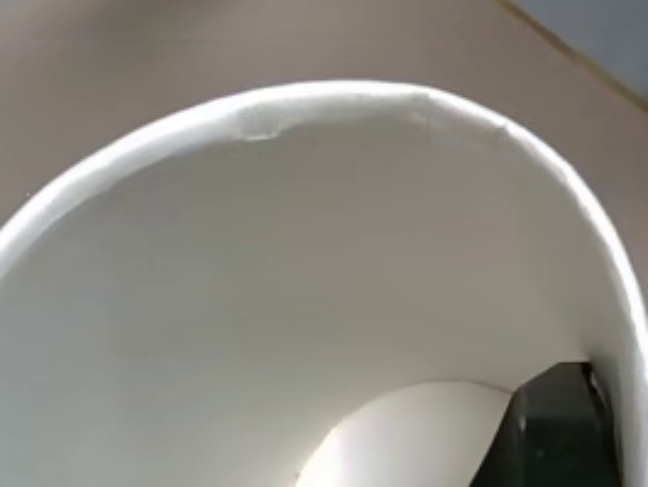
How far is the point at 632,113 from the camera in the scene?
343 mm

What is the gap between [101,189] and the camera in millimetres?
82

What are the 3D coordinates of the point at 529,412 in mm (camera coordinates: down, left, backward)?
(13, -15, -71)

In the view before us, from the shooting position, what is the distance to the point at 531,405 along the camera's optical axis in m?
0.072

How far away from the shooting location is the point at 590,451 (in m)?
0.067

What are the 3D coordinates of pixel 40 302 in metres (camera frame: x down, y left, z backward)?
(0.005, 0.023, -0.085)

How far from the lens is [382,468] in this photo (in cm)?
13.5

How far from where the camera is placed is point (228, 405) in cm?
12.0

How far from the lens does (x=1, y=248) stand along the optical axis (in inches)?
3.27

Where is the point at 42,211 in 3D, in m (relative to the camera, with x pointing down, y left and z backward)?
(-0.002, 0.022, -0.083)

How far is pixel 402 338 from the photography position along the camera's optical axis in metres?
0.126

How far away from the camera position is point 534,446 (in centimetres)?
6.7
